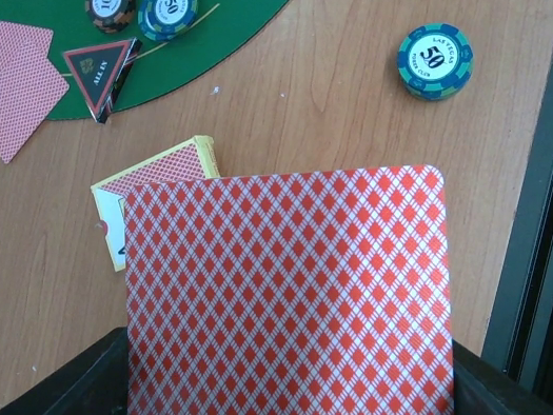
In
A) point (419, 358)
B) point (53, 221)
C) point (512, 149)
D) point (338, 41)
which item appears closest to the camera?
point (419, 358)

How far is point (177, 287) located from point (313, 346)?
2.9cm

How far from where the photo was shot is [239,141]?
285mm

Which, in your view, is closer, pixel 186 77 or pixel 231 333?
pixel 231 333

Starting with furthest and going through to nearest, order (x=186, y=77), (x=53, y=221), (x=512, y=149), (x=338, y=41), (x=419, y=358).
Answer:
(x=53, y=221) → (x=186, y=77) → (x=338, y=41) → (x=512, y=149) → (x=419, y=358)

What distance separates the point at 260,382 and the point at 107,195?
24.5 cm

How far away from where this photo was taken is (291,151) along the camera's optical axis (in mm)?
274

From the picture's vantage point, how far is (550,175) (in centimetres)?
23.8

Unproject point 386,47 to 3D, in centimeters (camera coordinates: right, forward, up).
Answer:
(6.9, 25.9, 10.1)

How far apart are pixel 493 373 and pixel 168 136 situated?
0.271 m

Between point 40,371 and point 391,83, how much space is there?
1.111 feet

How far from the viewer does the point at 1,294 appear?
33.9 centimetres

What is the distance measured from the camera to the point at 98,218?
0.315 meters

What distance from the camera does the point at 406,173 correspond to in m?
0.075

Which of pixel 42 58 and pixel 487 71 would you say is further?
pixel 42 58

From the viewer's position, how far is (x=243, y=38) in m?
0.286

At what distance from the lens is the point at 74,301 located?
318 mm

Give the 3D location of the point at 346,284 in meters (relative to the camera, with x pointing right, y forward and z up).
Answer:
(0.013, 0.075, -0.014)

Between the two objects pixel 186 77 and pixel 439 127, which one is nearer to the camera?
pixel 439 127

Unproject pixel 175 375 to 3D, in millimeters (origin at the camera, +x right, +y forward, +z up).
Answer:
(-20, 80, -33)

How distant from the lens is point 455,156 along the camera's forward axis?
244 millimetres

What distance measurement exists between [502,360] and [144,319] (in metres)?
0.240

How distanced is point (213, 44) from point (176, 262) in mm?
247
